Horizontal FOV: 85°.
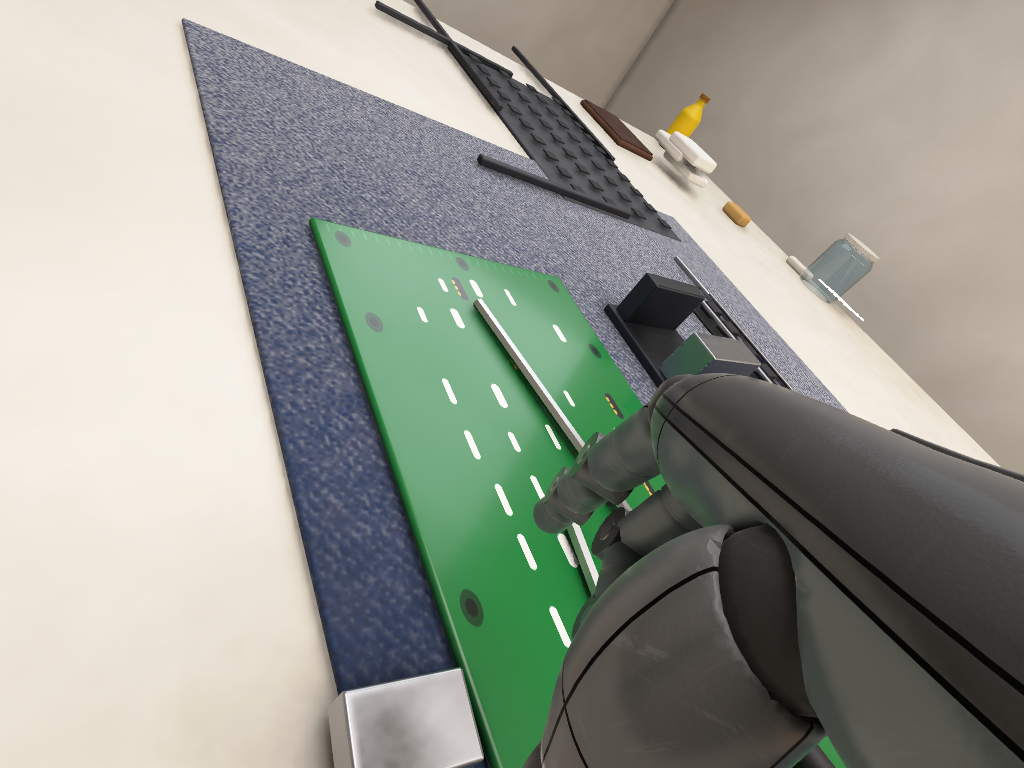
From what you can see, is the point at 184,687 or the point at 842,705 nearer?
the point at 842,705

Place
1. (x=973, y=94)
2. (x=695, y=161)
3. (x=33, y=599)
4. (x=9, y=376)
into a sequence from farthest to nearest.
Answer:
(x=973, y=94) → (x=695, y=161) → (x=9, y=376) → (x=33, y=599)

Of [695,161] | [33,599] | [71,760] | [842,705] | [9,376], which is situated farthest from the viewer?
[695,161]

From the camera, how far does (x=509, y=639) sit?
1.011 feet

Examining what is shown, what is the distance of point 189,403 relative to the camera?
0.317 meters

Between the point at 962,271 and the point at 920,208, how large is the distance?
245 mm

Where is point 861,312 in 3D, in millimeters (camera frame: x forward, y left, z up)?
(1917, -1192, 244)

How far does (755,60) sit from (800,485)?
8.805 feet

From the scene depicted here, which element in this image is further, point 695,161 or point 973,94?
point 973,94

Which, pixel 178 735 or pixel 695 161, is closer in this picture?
pixel 178 735

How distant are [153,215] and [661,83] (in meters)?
2.680

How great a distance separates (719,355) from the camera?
59.3cm

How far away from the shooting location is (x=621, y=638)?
0.283ft

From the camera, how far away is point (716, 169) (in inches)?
92.44

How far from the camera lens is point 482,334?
498 mm

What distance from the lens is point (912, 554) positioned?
0.206 ft

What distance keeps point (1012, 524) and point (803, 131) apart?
8.079 feet

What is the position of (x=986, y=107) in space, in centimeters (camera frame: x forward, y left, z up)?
(168.4, -142.2, 82.8)

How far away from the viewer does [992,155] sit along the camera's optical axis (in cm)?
166.9

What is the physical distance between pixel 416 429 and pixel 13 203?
281 mm

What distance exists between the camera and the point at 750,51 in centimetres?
225.5

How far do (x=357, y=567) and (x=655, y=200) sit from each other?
118.0cm

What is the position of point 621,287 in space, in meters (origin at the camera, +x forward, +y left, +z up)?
(0.780, -0.152, 0.134)
